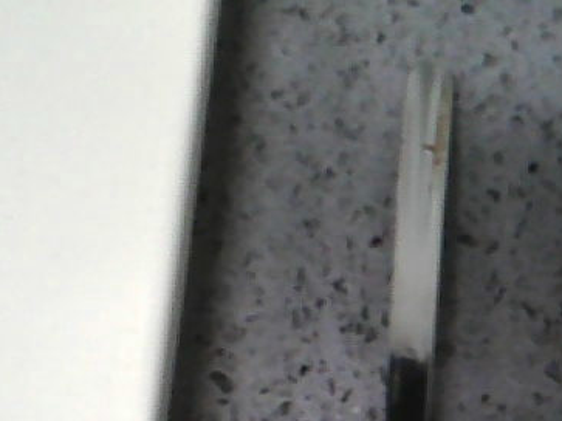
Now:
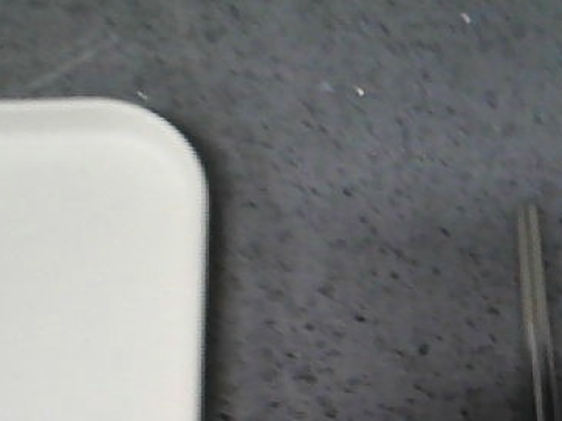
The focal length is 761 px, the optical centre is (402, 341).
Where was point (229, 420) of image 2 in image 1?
[226, 384]
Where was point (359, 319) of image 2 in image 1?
[470, 246]
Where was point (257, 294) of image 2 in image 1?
[302, 182]
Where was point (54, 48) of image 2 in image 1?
out of view
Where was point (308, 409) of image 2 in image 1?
[362, 390]
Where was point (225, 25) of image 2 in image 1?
out of view
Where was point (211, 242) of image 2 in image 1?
[237, 83]
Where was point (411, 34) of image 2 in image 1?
out of view
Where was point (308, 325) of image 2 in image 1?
[381, 246]
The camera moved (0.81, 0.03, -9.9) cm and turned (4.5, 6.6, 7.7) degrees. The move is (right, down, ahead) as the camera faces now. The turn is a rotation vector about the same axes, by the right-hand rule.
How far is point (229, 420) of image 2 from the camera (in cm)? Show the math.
Same point in image 1: (226, 384)
Lens distortion: small
Without the rotation = (226, 384) rotated by (-4.5, -6.6, -7.7) degrees = (141, 477)
Shift in x = 141 − 229 = -88 px
Pixels from centre = 141 − 402 = -261 px
Depth = (focal length × move right − pixels from centre × move ahead) / shift = (761 × 0.81 − (-261) × (-9.9)) / (-88) = (616.41 − 2583.9) / (-88) = -1967.49 / (-88) = 22.4 cm
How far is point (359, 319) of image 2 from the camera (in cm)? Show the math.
Same point in image 1: (470, 246)
Lens distortion: small
Without the rotation = (470, 246) rotated by (-4.5, -6.6, -7.7) degrees = (373, 304)
Shift in y = 304 − 319 = -15 px
Pixels from centre = 304 − 341 = -37 px
Depth = (focal length × move down − pixels from centre × move ahead) / shift = (761 × 0.03 − (-37) × (-9.9)) / (-15) = (22.83 − 366.3) / (-15) = -343.47 / (-15) = 22.9 cm
